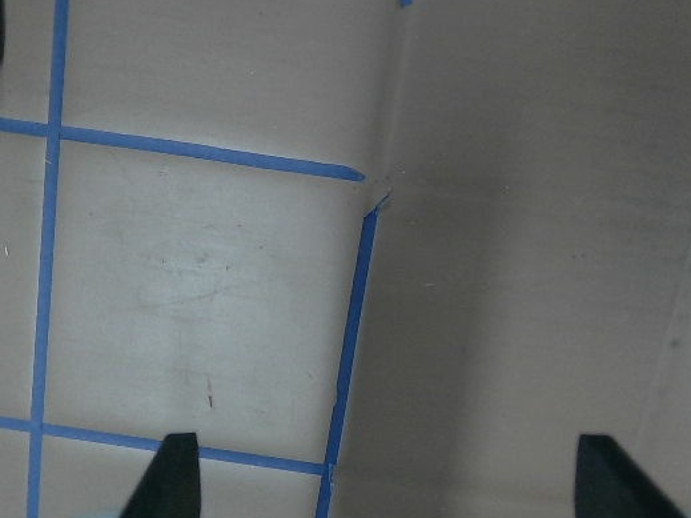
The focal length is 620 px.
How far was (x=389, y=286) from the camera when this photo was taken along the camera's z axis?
462mm

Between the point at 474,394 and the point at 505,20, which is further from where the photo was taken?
the point at 474,394

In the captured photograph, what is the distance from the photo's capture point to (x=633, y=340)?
47.5 centimetres

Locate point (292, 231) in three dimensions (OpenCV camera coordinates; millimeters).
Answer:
(-39, -21, 452)

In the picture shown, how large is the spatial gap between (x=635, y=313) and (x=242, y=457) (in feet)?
1.052

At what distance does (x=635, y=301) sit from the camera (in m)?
0.469

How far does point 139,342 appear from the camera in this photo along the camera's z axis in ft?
1.531

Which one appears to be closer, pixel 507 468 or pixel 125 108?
pixel 125 108

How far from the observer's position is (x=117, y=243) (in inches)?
17.76

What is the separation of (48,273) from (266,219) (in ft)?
0.557

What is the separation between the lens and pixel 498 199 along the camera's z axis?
17.75 inches

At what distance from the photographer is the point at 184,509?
0.435 ft

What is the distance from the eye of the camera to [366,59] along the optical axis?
429mm

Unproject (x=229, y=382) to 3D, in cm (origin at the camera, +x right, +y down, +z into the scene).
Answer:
(-8.9, 9.6, 47.4)

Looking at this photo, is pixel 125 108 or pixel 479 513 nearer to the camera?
pixel 125 108

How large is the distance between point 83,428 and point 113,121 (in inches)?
9.41

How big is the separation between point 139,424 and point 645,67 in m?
0.458

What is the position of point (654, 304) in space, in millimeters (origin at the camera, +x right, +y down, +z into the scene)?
(231, 34, 470)

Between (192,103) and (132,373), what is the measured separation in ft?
0.690

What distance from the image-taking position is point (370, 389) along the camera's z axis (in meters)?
0.477

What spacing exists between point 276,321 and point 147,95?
7.45 inches
